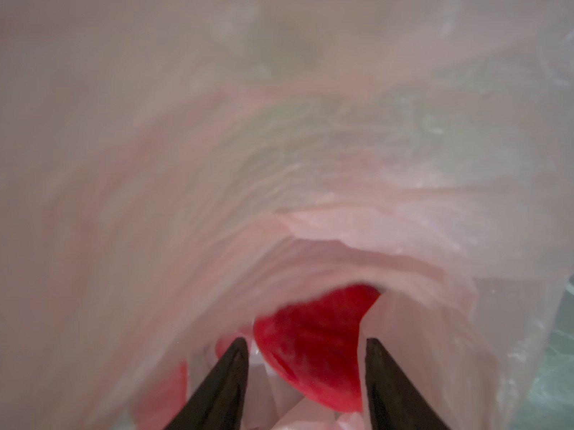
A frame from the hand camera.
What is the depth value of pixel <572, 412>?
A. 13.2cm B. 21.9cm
A.
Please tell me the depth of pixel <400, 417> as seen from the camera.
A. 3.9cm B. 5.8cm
B.
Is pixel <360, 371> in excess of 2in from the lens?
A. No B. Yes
B.
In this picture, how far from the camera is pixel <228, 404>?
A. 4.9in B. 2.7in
B.
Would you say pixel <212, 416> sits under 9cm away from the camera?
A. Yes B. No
A.
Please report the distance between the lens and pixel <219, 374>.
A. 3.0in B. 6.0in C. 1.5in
A.
